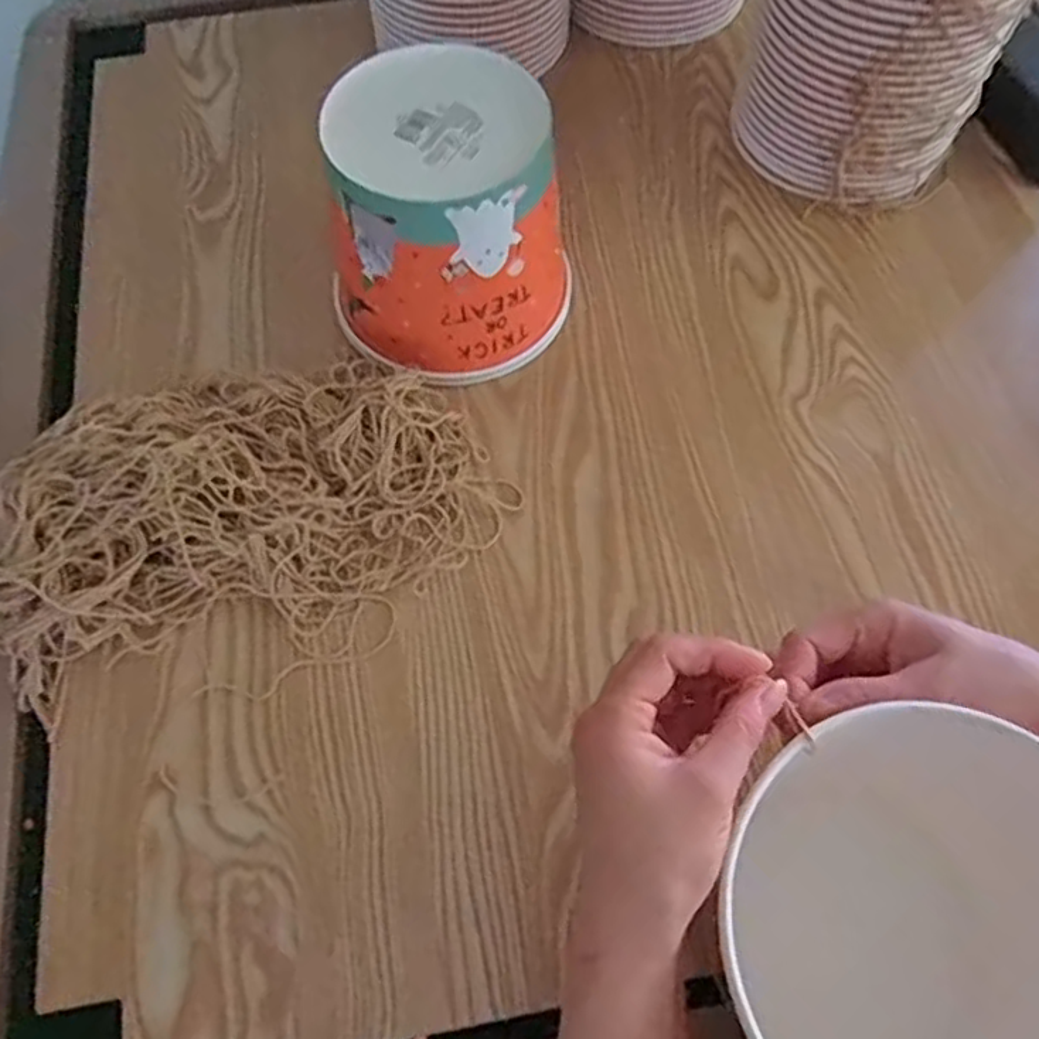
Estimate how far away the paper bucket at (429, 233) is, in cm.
52.7
